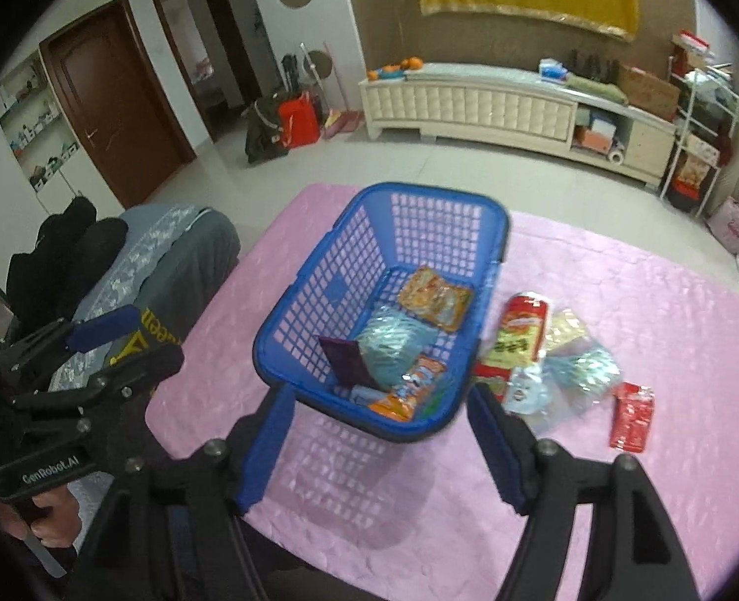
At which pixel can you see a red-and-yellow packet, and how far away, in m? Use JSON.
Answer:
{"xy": [520, 335], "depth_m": 0.303}

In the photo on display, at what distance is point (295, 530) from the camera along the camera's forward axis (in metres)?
0.25

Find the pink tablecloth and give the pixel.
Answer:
[687,458]

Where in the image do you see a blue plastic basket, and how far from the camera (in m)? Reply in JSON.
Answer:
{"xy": [324, 278], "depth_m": 0.320}

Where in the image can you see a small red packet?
(633, 417)

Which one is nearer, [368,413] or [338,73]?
[368,413]

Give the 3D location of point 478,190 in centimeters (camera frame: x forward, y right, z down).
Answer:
(118.7, 46.7, -47.8)

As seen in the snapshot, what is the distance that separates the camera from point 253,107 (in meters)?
1.50

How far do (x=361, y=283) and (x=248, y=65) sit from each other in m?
3.49

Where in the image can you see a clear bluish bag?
[584,370]

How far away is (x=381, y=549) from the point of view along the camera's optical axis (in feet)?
0.75

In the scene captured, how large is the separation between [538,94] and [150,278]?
1.66 m

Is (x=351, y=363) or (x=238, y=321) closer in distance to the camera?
(x=351, y=363)

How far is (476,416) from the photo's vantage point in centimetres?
10.1

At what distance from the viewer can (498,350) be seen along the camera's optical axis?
307 millimetres

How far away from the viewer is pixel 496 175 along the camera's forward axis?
1227mm

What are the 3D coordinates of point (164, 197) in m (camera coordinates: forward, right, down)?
(1.952, -1.671, -0.842)

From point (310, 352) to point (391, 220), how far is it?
194mm

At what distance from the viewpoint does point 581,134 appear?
3.521ft

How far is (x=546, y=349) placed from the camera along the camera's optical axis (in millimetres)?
297

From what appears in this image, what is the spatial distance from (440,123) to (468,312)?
1.41 metres

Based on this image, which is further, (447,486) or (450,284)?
(450,284)
